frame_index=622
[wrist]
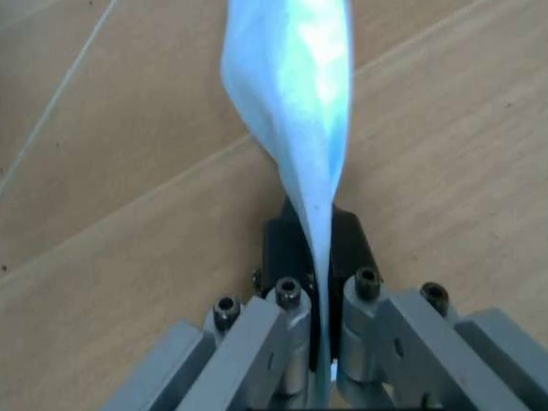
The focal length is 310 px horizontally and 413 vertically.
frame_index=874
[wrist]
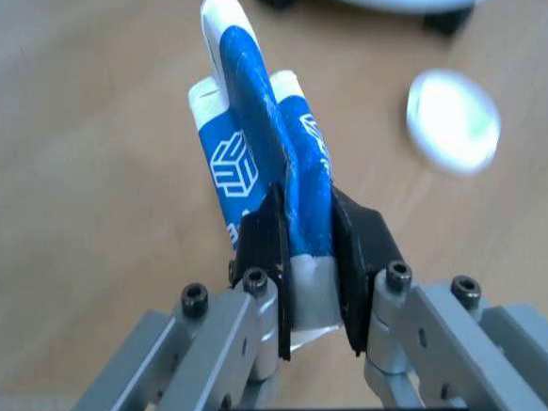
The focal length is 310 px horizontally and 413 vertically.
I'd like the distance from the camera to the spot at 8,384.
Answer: roughly 23.1 centimeters
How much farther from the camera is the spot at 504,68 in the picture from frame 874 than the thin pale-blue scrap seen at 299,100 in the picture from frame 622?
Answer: 29.7 centimeters
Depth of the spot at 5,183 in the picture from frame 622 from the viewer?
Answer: roughly 16.8 centimeters
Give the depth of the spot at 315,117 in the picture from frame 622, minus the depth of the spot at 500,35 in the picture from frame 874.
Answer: -33.0 centimeters
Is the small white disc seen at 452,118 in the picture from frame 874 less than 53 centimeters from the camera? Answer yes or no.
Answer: yes
